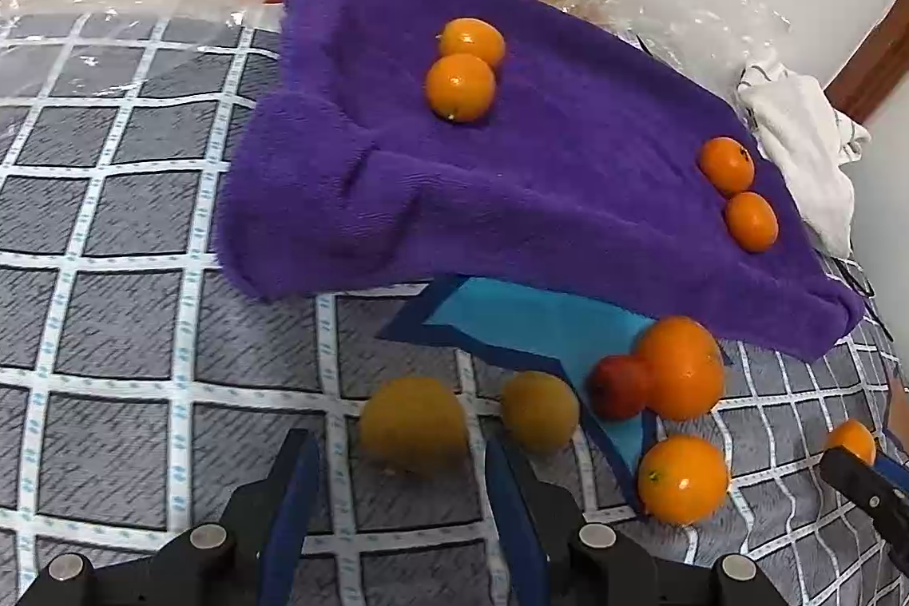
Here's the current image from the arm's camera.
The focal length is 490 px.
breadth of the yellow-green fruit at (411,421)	3 centimeters
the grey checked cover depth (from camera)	11 centimeters
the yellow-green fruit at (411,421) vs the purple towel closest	the yellow-green fruit
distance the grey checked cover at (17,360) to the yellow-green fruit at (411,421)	11 centimeters
